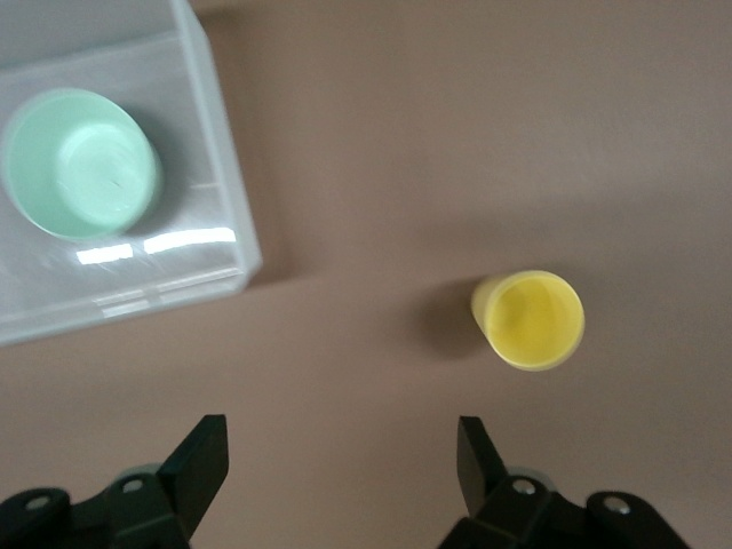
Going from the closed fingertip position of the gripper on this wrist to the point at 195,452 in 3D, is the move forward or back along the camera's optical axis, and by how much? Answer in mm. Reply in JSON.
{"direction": "back", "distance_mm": 38}

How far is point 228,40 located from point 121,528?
41.0 cm

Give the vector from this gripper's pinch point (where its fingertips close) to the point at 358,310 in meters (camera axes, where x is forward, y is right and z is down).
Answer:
(0.256, 0.000, -0.033)

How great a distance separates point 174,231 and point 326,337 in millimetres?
172

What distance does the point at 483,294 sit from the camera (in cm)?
38.9

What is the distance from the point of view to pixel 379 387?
427 mm

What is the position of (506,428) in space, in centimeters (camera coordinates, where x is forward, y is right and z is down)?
(43.6, 13.5, 14.7)

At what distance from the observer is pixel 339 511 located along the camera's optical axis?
440 millimetres

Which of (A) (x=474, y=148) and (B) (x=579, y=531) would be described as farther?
(A) (x=474, y=148)

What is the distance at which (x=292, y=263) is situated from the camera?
414 millimetres

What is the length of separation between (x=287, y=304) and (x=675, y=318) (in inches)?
14.81

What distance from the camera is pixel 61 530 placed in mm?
99

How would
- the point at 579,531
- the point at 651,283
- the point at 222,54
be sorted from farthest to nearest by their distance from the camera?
1. the point at 651,283
2. the point at 222,54
3. the point at 579,531

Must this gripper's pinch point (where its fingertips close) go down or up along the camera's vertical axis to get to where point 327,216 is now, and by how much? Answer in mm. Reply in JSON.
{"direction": "up", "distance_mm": 120}

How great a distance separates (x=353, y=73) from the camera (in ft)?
1.308

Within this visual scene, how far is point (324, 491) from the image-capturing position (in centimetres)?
43.7

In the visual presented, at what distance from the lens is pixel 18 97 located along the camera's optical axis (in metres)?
0.394

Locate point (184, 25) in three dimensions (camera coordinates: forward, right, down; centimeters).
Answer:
(29.6, -12.4, -17.1)

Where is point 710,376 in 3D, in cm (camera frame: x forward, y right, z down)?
(43.6, 33.9, 9.7)

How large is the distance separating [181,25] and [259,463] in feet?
1.239

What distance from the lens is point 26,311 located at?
1.351 ft

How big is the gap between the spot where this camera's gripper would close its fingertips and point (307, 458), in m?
0.296

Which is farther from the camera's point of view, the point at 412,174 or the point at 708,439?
the point at 708,439

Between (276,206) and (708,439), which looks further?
(708,439)

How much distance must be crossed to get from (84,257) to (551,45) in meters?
0.473

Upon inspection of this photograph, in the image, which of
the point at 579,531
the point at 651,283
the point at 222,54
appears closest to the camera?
the point at 579,531

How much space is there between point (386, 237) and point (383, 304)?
0.208 ft
